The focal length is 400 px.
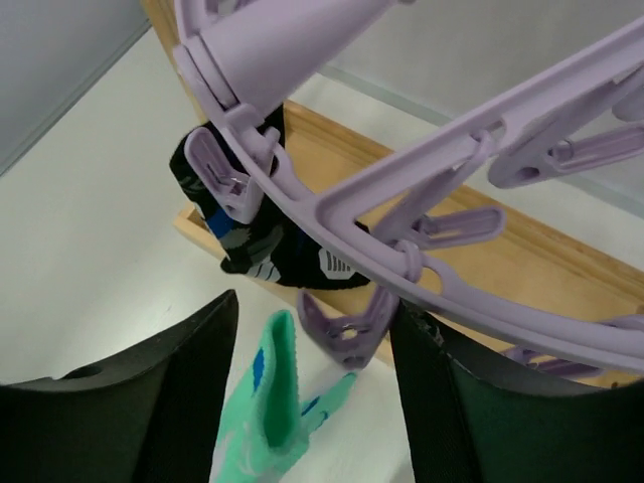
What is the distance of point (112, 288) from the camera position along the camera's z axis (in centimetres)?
51.8

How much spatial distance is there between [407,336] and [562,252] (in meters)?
0.441

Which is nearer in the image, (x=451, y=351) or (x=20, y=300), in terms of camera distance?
(x=451, y=351)

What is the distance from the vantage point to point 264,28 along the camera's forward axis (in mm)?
113

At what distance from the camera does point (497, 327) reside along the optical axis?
0.110m

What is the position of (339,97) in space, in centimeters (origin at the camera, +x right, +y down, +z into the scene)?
(2.8, -23.3, 62.1)

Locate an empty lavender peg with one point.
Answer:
(348,327)

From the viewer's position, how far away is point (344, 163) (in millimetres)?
566

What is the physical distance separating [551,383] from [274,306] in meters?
0.447

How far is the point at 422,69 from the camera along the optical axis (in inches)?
21.97

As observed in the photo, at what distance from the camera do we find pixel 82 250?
0.540 m

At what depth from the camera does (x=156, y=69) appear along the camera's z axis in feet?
2.146

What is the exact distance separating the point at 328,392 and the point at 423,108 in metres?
0.440

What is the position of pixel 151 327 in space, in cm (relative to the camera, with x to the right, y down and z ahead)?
(-21.6, 10.5, 49.7)

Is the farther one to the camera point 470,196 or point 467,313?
point 470,196

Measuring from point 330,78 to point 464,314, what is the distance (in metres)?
0.602

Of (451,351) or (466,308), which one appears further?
(466,308)

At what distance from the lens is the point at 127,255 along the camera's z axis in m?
0.535
